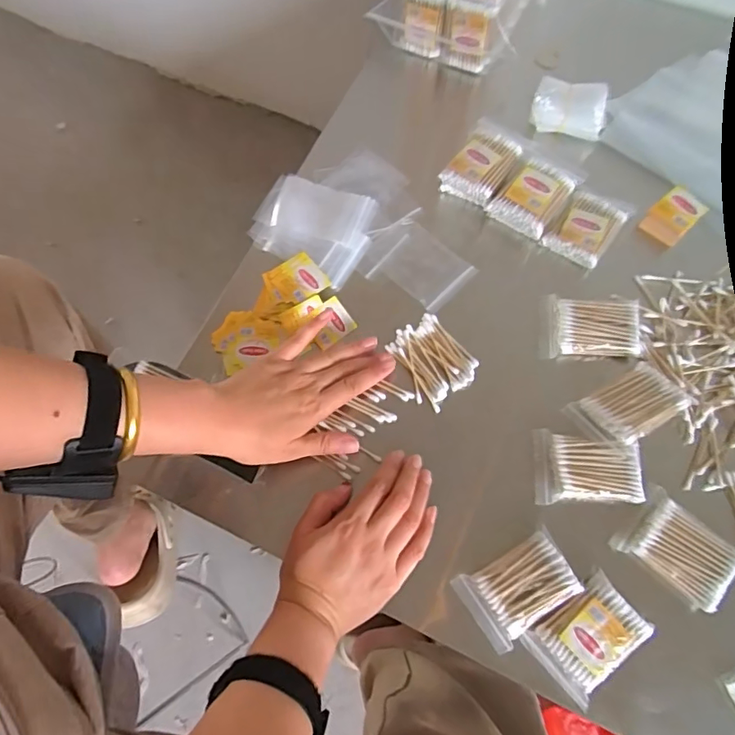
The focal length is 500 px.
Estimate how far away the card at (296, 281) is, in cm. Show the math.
Opposite edges: (270, 296), (319, 268)
Real size ~ 5.8 cm
Size in pixels = sqrt((319 - 270)**2 + (296 - 268)**2) = 56 px
Depth = focal length * real size / size in pixels = 500 * 5.8 / 56 = 51.8 cm
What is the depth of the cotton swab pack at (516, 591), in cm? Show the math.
Opposite edges: (474, 619), (565, 558)
Real size ~ 9.1 cm
Size in pixels = sqrt((565 - 474)**2 + (619 - 558)**2) = 110 px
Depth = focal length * real size / size in pixels = 500 * 9.1 / 110 = 41.4 cm
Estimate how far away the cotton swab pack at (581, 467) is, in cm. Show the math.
Opposite edges: (534, 467), (641, 467)
Real size ~ 9.5 cm
Size in pixels = 641 - 534 = 107 px
Depth = focal length * real size / size in pixels = 500 * 9.5 / 107 = 44.4 cm
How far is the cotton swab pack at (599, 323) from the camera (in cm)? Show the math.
Opposite edges: (544, 327), (640, 326)
Real size ~ 9.1 cm
Size in pixels = sqrt((640 - 544)**2 + (327 - 326)**2) = 96 px
Depth = focal length * real size / size in pixels = 500 * 9.1 / 96 = 47.4 cm
